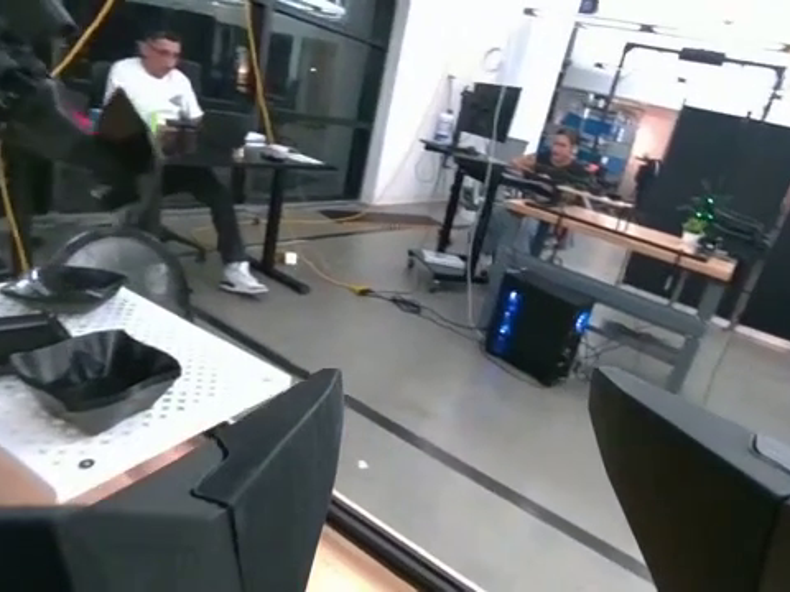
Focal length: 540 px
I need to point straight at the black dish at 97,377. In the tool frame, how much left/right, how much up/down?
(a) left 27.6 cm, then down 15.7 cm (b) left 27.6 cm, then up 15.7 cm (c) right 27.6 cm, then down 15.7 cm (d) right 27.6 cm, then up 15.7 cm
a
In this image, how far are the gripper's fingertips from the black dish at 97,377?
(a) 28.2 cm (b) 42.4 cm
b
